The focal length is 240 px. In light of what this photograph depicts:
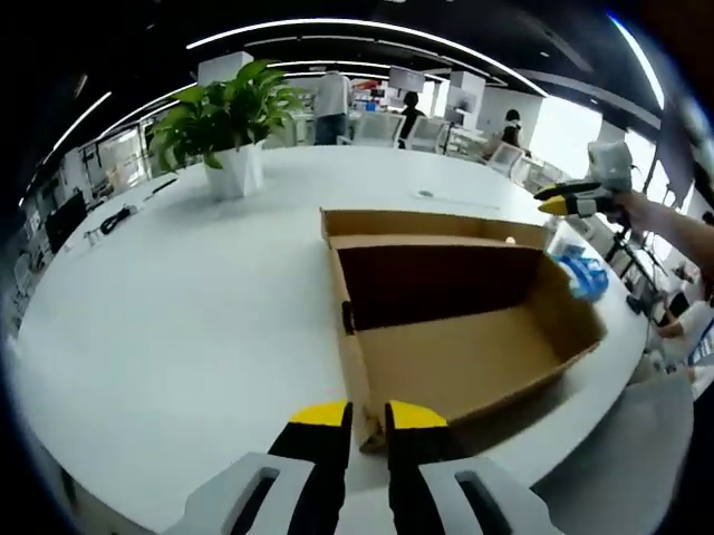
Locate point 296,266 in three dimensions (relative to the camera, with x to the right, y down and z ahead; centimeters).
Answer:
(-10.1, -3.5, 31.3)

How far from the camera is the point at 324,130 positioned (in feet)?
7.247

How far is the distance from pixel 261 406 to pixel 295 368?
5.1cm

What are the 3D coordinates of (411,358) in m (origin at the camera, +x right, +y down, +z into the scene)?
(0.043, 0.068, 0.232)

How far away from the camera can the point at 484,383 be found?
8.48 inches

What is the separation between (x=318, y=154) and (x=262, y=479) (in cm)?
93.0

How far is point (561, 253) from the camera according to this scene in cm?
39.2

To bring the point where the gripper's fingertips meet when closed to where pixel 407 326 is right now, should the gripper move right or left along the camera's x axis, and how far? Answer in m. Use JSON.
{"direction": "right", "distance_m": 0.046}

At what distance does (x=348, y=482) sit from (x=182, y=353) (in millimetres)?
217

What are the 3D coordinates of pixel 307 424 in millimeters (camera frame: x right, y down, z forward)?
(-24, 52, 79)

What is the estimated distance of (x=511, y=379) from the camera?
220mm

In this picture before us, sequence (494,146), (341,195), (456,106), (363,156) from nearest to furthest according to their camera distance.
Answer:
1. (341,195)
2. (363,156)
3. (494,146)
4. (456,106)

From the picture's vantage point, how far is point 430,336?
0.255 meters

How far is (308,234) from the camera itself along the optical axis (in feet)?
1.218

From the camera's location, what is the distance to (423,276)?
24.6 centimetres

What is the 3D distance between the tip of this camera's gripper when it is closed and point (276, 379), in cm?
12.1

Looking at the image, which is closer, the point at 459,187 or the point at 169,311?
the point at 169,311

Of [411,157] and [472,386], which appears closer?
[472,386]

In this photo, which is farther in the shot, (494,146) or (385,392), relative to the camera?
(494,146)

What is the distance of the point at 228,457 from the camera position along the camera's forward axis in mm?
139

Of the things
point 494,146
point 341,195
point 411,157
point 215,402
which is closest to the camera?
point 215,402

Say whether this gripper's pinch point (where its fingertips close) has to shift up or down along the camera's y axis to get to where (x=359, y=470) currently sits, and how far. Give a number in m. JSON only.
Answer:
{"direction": "down", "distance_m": 0.097}

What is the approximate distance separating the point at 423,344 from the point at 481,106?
6679 millimetres

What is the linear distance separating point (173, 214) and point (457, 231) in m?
0.647

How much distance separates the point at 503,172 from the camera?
87.86 inches

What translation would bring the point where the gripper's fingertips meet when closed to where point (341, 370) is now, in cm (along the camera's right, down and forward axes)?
(-2.4, 2.6, 9.5)

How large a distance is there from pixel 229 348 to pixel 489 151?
3162 millimetres
